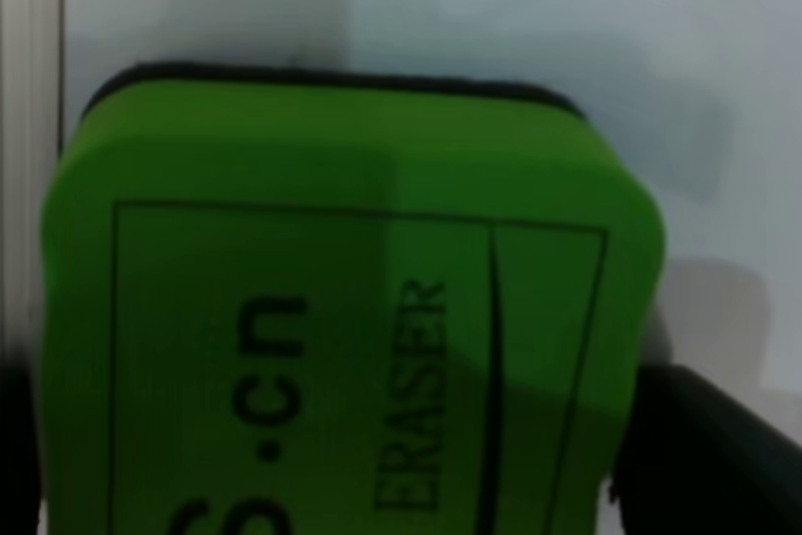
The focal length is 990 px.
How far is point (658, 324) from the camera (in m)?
0.129
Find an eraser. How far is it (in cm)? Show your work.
Position in the image: (348, 301)
Edges: (45, 304), (648, 304)
Size in pixels = 648 - 45 = 603 px
Real size: about 5.9 cm
Distance = focal length * real size / size in pixels = 990 * 5.9 / 603 = 9.7 cm
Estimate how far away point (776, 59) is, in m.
0.115
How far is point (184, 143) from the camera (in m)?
0.093
